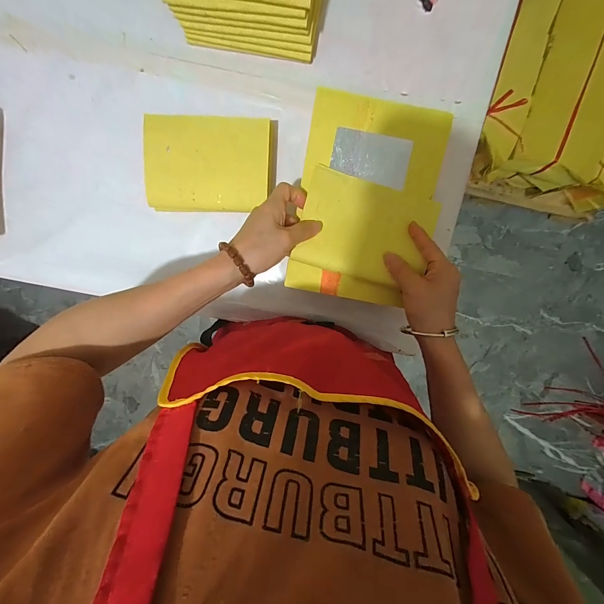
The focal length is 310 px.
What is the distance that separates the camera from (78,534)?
0.138 m

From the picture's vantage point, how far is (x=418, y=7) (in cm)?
38.1

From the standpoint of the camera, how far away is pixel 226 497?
0.153 m

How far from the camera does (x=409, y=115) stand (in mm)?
346

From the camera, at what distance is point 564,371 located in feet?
4.739

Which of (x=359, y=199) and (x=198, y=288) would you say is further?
(x=359, y=199)

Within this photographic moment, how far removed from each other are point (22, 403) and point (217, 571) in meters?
0.173

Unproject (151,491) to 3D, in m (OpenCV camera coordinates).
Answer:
(-0.073, 0.092, 0.149)

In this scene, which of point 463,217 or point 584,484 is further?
point 584,484

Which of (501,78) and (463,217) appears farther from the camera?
(463,217)

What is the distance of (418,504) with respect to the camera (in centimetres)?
16.9

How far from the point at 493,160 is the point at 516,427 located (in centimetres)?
127.4

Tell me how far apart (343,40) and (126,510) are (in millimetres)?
506

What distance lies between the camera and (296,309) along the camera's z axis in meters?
0.449

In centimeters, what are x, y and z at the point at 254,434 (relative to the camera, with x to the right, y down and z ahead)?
(-2.8, 7.8, 18.1)

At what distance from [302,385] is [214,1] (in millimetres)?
412

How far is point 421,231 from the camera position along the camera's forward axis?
34.6cm

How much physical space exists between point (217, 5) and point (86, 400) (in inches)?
16.42

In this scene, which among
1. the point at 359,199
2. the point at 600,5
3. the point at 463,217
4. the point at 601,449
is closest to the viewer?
the point at 359,199

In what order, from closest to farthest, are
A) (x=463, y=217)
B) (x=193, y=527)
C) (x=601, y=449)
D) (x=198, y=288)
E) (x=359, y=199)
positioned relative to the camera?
(x=193, y=527), (x=198, y=288), (x=359, y=199), (x=463, y=217), (x=601, y=449)

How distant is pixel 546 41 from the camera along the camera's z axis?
2.551ft

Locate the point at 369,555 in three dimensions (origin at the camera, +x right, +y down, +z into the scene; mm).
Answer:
(31, 118, 143)

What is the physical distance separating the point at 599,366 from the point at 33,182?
6.842 ft
